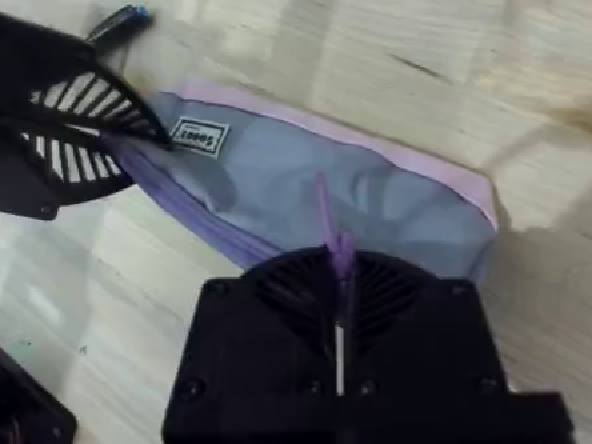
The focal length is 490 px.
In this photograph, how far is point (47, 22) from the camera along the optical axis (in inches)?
15.87

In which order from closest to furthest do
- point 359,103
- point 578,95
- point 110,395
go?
point 578,95
point 359,103
point 110,395

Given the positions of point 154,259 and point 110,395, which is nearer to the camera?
point 154,259

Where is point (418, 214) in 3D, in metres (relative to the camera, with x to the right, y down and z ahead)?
(0.060, -0.004, 0.234)

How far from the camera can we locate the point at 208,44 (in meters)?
0.330

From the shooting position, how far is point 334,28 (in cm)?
28.5

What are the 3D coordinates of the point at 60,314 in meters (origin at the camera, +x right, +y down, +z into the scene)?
(-0.203, 0.080, 0.442)

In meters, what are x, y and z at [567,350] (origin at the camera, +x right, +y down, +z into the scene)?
(0.141, 0.067, 0.244)

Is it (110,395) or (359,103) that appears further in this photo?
(110,395)

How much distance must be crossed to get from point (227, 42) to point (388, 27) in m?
0.111

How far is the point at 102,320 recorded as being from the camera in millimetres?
417

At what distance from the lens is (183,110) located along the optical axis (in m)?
0.290

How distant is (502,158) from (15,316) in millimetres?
448

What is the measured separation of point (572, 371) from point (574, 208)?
0.085 m

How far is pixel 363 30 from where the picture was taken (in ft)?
0.906

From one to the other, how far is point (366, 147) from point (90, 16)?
0.254 metres

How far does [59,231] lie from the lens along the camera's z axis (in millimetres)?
428

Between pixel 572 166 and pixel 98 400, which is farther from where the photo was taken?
pixel 98 400

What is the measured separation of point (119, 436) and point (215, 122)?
29.7 cm

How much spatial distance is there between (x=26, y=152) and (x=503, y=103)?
23.3cm

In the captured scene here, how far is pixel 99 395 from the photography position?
0.431 meters

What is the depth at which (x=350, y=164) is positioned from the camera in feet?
0.828

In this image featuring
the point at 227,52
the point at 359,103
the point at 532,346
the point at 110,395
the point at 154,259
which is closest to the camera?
the point at 532,346
